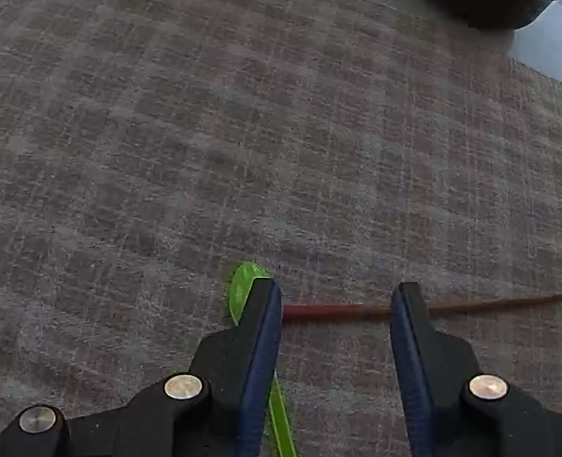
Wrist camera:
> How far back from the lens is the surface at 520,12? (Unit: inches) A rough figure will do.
14 in
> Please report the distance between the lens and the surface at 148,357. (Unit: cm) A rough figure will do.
21 cm
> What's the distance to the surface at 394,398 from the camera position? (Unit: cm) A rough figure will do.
23 cm
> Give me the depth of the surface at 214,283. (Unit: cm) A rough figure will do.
23 cm
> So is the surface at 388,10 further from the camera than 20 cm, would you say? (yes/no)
yes
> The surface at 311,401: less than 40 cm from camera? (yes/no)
yes
